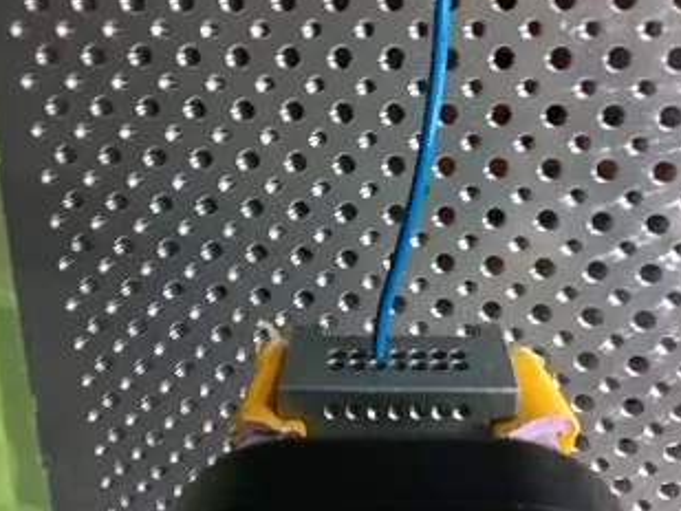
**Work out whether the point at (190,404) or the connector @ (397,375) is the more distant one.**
Looks like the point at (190,404).

